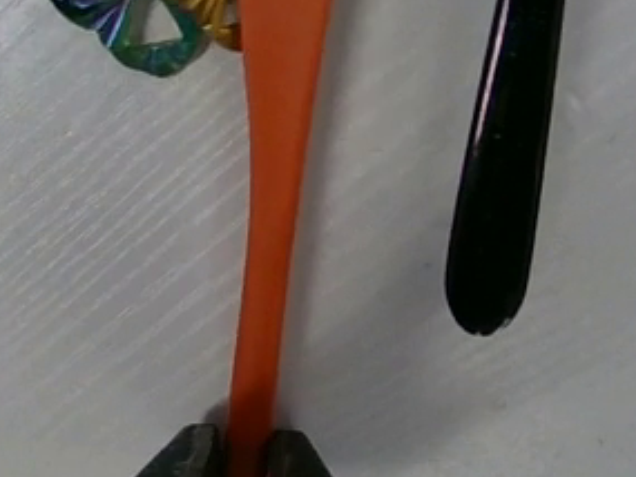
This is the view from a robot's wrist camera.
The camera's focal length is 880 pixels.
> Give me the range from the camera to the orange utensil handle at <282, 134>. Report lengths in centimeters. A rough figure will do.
13 centimeters
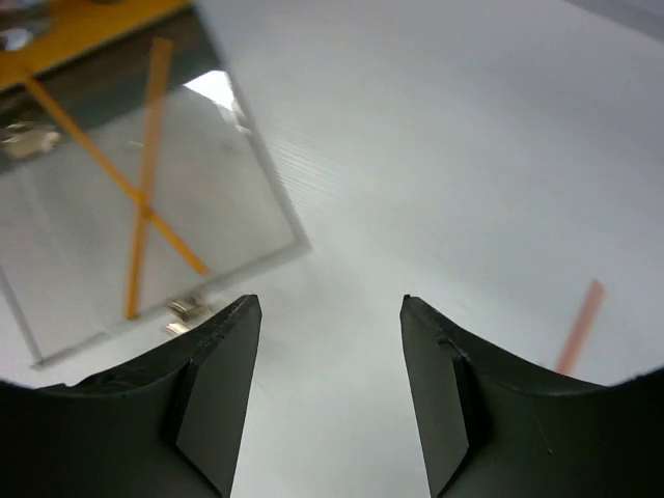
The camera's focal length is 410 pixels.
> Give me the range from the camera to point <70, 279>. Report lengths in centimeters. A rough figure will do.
35 centimeters
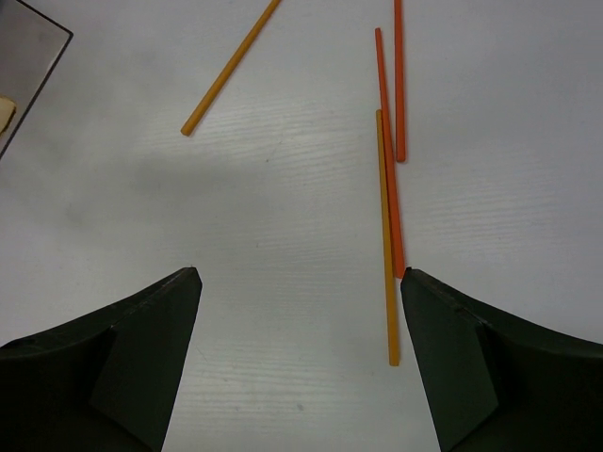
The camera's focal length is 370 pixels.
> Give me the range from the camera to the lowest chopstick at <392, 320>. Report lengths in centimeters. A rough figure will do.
27 centimeters
